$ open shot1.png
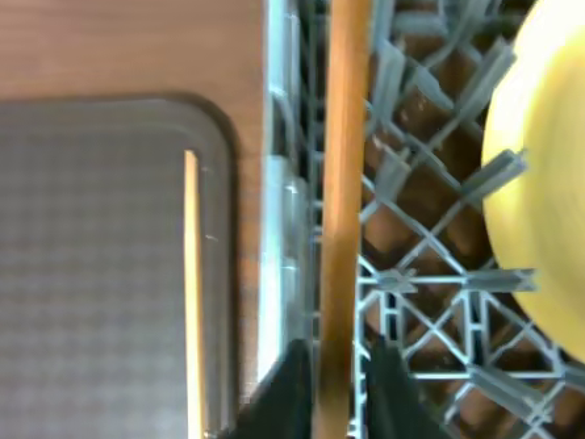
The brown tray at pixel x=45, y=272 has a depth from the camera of 292 mm.
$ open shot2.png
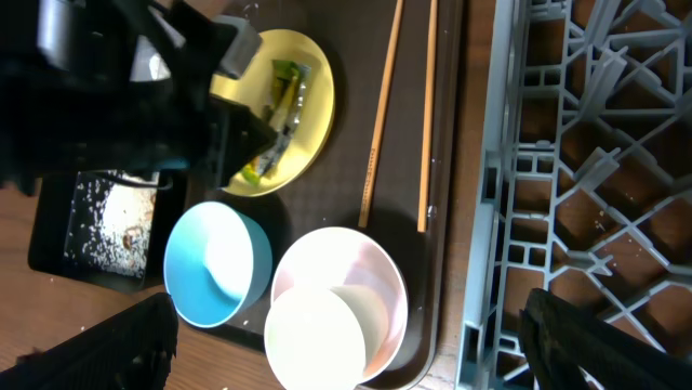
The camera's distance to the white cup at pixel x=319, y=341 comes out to 234 mm.
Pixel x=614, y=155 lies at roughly 173 mm from the camera.
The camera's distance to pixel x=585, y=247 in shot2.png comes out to 246 mm.
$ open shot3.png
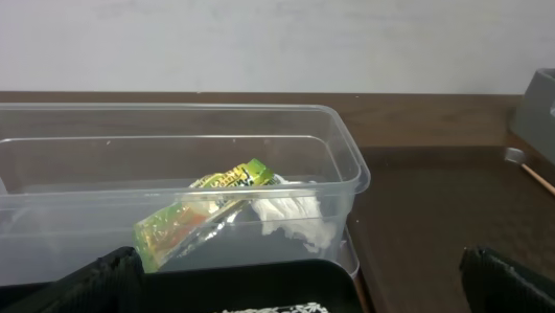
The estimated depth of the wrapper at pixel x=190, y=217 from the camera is 241 mm.
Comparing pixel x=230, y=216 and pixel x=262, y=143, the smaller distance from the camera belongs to pixel x=230, y=216.
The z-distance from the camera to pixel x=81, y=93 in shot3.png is 586 mm.
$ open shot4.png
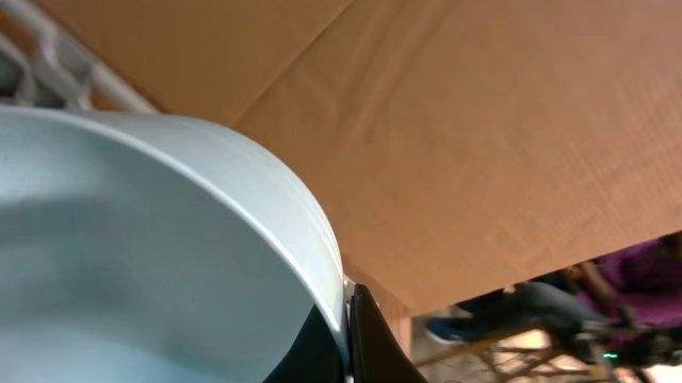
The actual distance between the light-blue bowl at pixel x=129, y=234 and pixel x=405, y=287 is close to 431 mm.
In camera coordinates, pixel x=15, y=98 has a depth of 251 mm.
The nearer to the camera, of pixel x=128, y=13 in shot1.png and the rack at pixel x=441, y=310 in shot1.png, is the rack at pixel x=441, y=310 in shot1.png.
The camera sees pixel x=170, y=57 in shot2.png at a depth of 232 mm.
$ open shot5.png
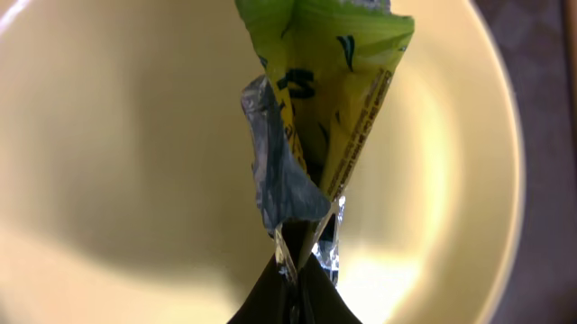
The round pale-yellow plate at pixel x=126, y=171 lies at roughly 99 mm from the camera.
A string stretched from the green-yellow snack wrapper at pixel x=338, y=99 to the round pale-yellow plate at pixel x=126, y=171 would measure 75 mm.
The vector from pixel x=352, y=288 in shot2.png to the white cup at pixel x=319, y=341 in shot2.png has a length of 52 mm.
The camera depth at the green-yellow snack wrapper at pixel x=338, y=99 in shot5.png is 80 mm.
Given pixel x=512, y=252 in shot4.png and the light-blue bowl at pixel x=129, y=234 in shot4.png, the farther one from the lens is pixel x=512, y=252 in shot4.png.
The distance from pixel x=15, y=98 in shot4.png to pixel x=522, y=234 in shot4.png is 495 mm.
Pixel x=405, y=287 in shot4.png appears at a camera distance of 512 mm.
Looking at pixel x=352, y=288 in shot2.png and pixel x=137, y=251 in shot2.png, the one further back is pixel x=137, y=251 in shot2.png.
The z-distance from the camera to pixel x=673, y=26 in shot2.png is 232 mm.
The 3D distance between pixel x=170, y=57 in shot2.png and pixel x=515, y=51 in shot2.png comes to 226 mm.
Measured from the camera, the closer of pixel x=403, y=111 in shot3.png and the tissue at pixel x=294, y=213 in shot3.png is the tissue at pixel x=294, y=213 in shot3.png.
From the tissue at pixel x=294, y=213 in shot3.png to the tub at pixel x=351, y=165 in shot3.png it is 58 mm.
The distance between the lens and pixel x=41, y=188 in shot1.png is 301 mm.
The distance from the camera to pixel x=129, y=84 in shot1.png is 310 mm.
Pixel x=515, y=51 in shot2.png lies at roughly 224 mm from the camera.
